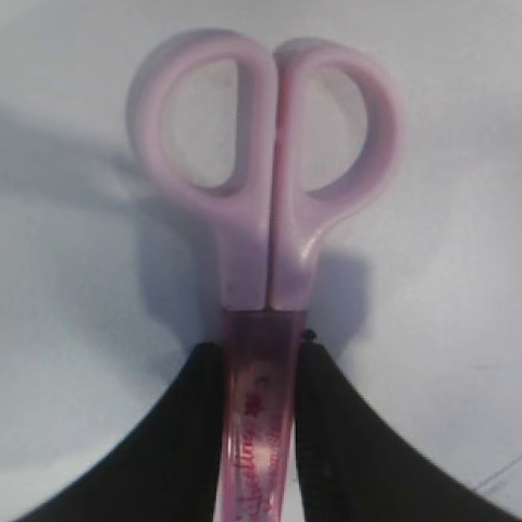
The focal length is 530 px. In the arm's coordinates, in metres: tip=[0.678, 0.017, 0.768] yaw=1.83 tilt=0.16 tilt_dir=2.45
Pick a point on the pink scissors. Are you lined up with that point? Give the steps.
Pink scissors: at (265, 190)
Going straight down, the gripper lands at: (259, 384)
Gap right in the image: about 0.000 m
Gap up in the image: about 0.044 m
Image right, in the arm's axes = (cos(yaw), sin(yaw)) = (cos(1.83), sin(1.83)) = (-0.256, 0.967)
Image up, in the arm's axes = (-sin(yaw), cos(yaw)) = (-0.967, -0.256)
Move = gap right * image right + gap up * image up = 0.000 * (-0.256, 0.967) + 0.044 * (-0.967, -0.256) = (-0.043, -0.011) m
Target = tip + move = (0.678, 0.017) + (-0.043, -0.011) = (0.635, 0.006) m
Distance to move = sqrt((-0.043)^2 + (-0.011)^2) = 0.044 m
Lined up (within 0.02 m)? 0.044 >= 0.02, so no
